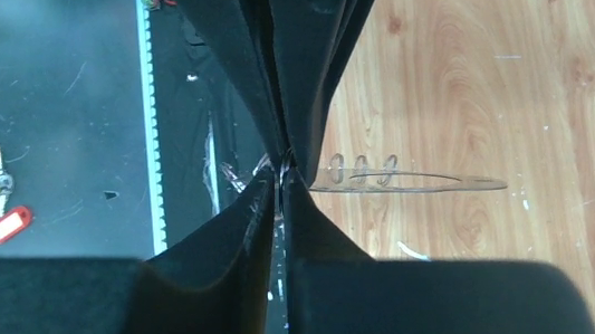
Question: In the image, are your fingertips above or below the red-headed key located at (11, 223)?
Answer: above

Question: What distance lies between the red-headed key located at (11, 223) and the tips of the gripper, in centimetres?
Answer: approximately 44 centimetres

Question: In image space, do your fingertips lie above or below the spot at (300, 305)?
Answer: above

